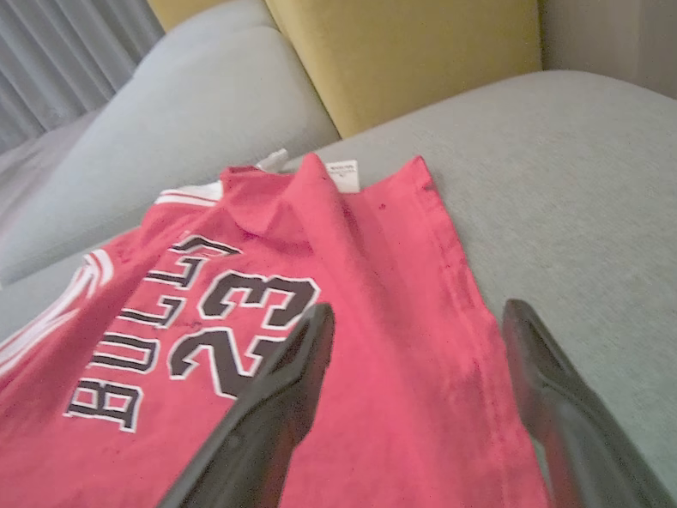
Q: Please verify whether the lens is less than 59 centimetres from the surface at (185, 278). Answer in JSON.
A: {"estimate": true}
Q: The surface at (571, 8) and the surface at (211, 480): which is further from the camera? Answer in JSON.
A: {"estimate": "surface at (571, 8)"}
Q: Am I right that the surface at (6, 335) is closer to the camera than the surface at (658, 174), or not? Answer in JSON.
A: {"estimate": false}
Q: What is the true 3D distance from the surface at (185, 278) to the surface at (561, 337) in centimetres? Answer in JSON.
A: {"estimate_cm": 25.2}
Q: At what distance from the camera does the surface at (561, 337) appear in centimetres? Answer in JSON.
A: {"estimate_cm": 19.4}
